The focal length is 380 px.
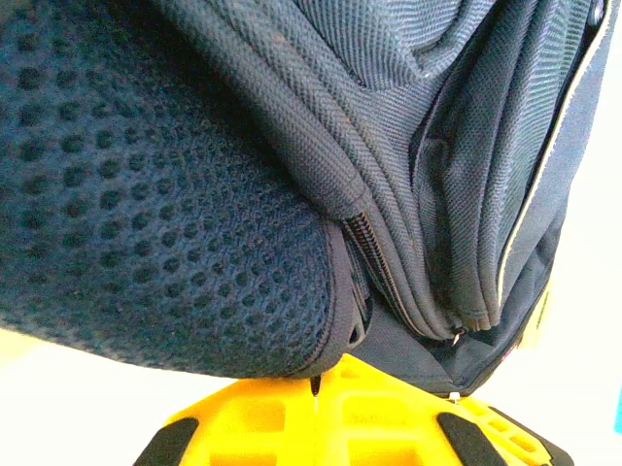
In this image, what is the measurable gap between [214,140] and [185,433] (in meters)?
0.047

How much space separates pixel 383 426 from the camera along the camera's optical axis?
61 mm

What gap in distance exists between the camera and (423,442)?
5.7 cm

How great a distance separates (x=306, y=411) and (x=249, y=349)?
1.4 cm

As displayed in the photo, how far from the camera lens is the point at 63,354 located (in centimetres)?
9.6

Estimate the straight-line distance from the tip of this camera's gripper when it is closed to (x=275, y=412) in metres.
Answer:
0.024

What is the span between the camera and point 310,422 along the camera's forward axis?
62 millimetres

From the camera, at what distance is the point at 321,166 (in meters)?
0.069

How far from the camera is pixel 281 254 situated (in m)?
0.070

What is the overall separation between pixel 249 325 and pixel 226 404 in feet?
0.054

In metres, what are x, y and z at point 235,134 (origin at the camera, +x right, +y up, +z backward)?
(-0.013, 0.017, -0.068)

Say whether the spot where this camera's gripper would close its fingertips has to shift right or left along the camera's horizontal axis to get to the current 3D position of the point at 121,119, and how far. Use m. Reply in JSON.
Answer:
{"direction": "left", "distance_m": 0.026}

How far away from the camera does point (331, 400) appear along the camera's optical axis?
68 millimetres

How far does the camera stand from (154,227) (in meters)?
0.051

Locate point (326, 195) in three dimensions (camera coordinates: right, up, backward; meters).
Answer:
(0.003, 0.007, -0.075)

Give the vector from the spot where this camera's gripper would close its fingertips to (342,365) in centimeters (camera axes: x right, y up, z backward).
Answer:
(0.5, 0.6, 1.1)

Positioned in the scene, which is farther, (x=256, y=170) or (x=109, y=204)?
(x=256, y=170)

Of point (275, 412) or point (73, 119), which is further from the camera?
point (275, 412)

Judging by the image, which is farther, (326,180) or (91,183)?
(326,180)

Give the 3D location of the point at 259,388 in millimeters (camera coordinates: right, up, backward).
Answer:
(-10, -30, -74)

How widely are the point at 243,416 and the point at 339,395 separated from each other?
18 mm

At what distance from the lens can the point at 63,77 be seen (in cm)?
4.4

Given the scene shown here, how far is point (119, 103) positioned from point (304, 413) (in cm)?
5.5
